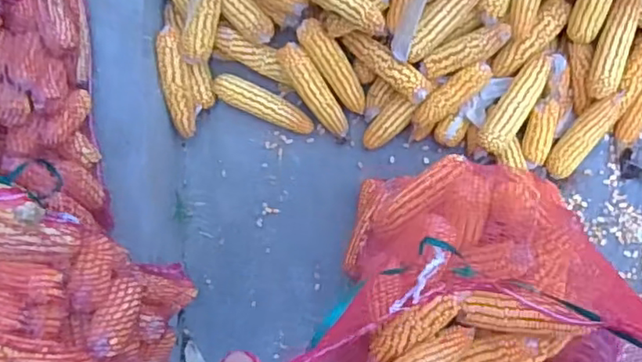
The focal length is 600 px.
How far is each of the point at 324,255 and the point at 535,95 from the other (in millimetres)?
466

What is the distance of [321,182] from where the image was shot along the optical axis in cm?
109.3

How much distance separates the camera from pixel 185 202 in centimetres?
112.6

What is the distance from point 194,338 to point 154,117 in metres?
0.410

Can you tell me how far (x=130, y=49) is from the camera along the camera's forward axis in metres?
0.986

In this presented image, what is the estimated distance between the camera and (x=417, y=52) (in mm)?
933

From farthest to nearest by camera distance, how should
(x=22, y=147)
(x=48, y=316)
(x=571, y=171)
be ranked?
(x=571, y=171)
(x=22, y=147)
(x=48, y=316)

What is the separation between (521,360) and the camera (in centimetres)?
72.7

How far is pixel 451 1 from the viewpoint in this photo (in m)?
0.898

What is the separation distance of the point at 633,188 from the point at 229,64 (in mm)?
723

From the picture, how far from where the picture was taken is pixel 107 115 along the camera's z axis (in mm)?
1001

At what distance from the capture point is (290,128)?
3.451 feet

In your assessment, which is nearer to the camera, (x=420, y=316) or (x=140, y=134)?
(x=420, y=316)

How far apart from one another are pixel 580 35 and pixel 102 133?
2.473ft

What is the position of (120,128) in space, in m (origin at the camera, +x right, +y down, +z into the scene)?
(-0.307, -0.079, 1.003)

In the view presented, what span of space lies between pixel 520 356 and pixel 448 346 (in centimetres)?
9.6

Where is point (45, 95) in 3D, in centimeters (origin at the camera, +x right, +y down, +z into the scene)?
(-36.2, -11.1, 87.2)

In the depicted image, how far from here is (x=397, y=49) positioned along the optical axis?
0.926 m

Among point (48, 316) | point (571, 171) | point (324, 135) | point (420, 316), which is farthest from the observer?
point (324, 135)

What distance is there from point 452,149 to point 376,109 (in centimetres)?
14.8

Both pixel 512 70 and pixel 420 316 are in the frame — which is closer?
pixel 420 316

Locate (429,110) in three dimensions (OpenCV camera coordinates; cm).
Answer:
(18.1, -11.5, 97.8)
